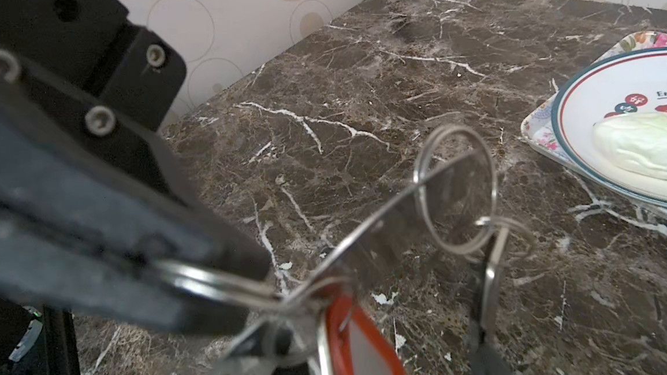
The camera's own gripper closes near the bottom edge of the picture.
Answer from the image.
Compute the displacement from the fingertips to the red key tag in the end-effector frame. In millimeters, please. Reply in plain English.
Move the gripper 6 millimeters to the left, 23 millimeters up and 14 millimeters back.

